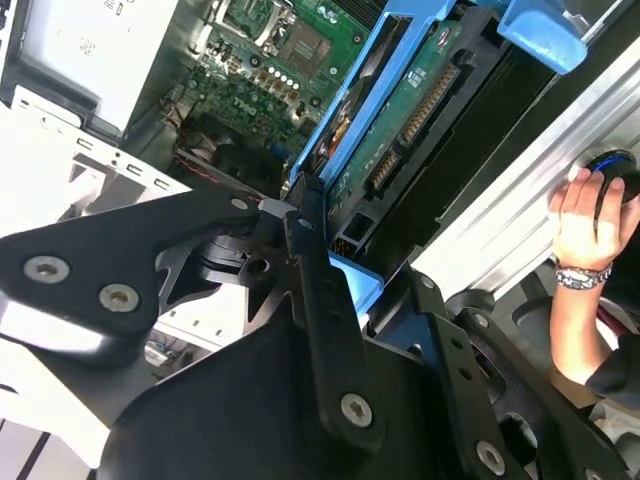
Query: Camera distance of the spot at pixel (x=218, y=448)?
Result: Roughly 0.06 m.
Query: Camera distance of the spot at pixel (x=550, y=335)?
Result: Roughly 0.70 m.
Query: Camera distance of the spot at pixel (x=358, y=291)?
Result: Roughly 0.13 m.
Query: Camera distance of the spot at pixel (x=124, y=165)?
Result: Roughly 0.30 m.
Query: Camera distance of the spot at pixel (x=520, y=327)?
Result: Roughly 0.73 m.
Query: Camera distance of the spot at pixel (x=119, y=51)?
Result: Roughly 0.27 m.
